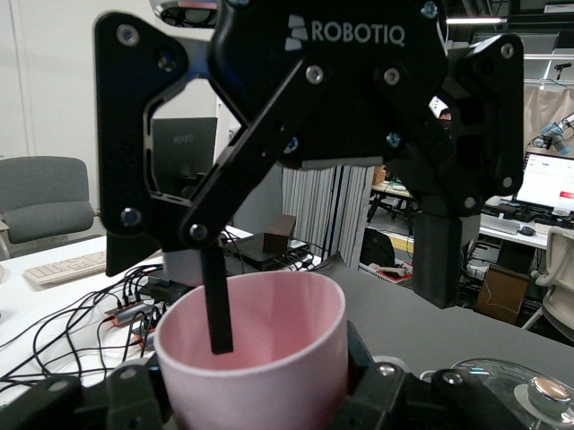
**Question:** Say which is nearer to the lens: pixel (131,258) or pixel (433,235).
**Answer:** Pixel (433,235).

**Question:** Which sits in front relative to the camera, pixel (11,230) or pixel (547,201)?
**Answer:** Pixel (11,230).

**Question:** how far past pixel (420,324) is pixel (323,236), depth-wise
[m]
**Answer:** 0.421 metres.

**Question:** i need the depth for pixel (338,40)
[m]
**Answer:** 0.115 metres.

